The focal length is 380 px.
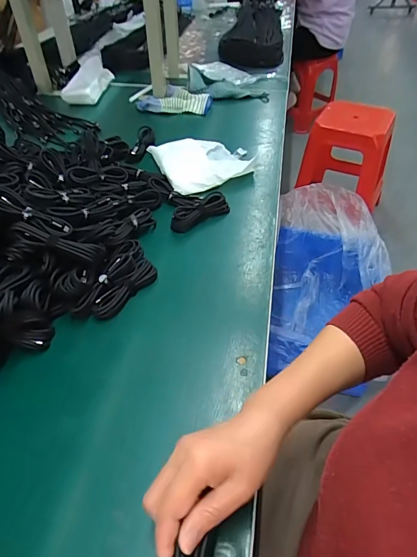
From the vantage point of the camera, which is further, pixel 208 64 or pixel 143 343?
pixel 208 64

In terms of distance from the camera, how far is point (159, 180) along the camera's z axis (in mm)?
696

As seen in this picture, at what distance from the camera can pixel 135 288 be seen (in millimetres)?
532

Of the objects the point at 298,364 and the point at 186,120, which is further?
the point at 186,120

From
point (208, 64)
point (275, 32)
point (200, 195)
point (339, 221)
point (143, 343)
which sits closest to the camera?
point (143, 343)

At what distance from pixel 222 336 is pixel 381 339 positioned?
0.184m

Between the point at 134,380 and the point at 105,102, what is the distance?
83.3 cm

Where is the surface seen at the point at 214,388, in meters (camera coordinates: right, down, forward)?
(0.007, 0.124, 0.424)

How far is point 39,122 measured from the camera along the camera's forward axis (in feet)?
2.900

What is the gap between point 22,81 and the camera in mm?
1057

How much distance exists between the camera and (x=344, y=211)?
4.988 feet

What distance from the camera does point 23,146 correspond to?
70.8 cm

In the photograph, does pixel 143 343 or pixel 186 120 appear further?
pixel 186 120

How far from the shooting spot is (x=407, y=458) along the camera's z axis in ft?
0.683

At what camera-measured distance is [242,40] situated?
1.119 m

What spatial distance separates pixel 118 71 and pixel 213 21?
55.8 centimetres

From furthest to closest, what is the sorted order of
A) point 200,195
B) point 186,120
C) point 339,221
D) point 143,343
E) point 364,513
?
point 339,221, point 186,120, point 200,195, point 143,343, point 364,513

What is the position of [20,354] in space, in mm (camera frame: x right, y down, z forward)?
(-232, 93, 464)

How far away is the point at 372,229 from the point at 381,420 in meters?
1.322

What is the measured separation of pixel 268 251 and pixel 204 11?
1.308 meters

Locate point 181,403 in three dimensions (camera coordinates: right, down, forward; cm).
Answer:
(-2.9, 13.8, 41.5)

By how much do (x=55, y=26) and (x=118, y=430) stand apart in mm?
1156

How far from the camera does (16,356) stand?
462 mm
